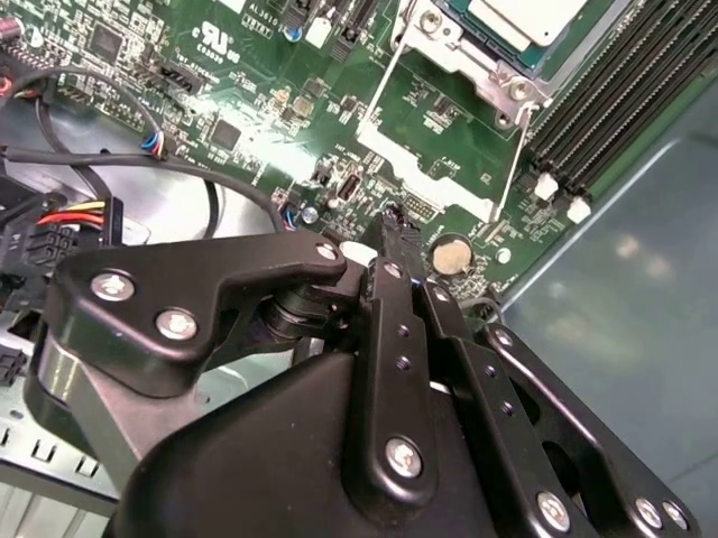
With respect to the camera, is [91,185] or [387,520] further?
[91,185]

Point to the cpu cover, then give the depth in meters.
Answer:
[453,53], 0.176 meters

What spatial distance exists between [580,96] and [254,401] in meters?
0.187

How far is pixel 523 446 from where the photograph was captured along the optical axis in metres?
0.078

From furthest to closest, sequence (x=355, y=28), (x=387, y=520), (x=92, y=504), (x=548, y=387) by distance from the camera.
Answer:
(x=92, y=504) > (x=355, y=28) > (x=548, y=387) > (x=387, y=520)

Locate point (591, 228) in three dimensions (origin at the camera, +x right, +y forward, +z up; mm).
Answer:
(112, 210, 18)

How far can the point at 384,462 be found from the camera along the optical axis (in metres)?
0.061

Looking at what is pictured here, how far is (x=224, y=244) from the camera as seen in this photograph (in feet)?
0.316

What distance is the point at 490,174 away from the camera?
208 mm

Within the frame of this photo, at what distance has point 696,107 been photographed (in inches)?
7.40

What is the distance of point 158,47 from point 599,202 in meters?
0.209

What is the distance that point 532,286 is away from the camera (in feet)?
0.751

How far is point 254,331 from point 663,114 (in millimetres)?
197

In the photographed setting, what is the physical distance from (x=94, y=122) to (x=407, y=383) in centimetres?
20.9

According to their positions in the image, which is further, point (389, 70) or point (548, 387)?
point (389, 70)

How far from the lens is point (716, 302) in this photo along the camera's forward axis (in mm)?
142

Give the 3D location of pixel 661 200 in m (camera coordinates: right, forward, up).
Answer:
(0.126, 0.182, 0.028)

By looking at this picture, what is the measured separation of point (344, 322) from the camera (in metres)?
0.118
